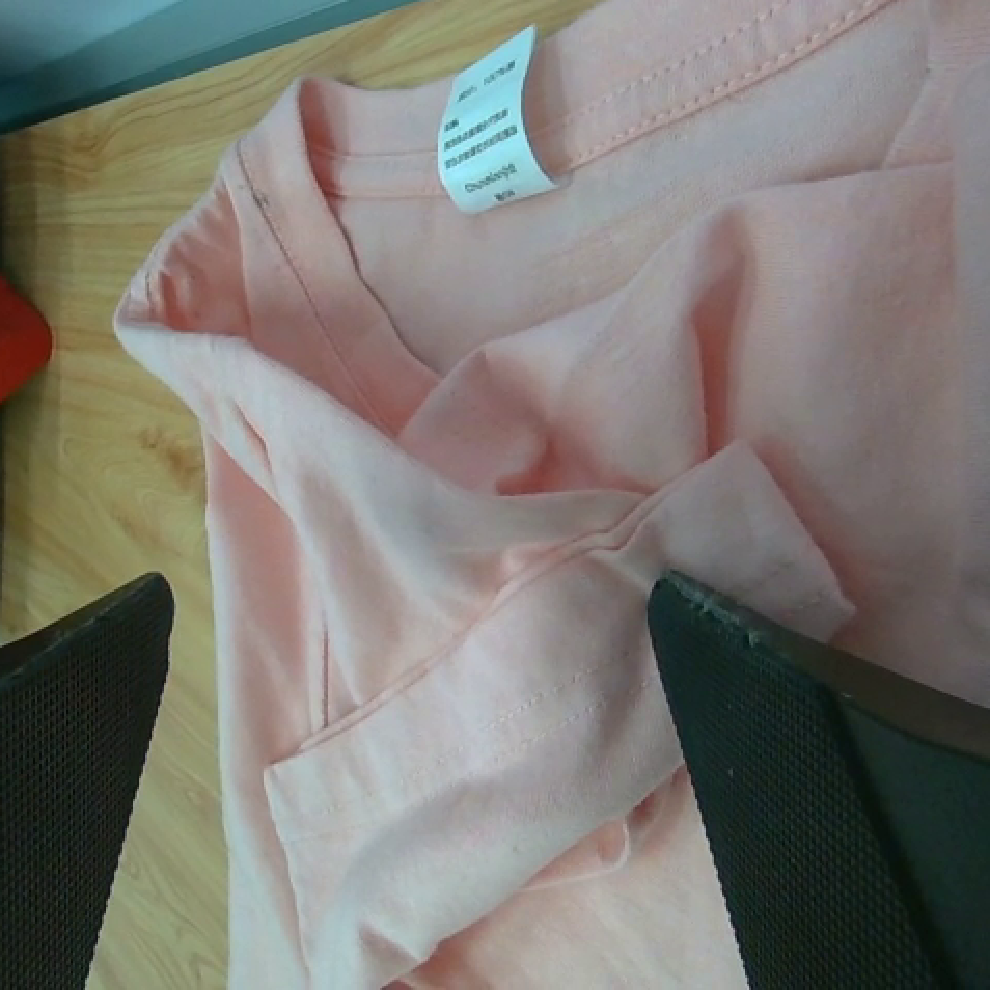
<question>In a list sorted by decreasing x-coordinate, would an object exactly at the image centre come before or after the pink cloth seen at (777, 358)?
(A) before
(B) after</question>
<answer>B</answer>
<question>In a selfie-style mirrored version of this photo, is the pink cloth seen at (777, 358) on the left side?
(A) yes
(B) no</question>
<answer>A</answer>
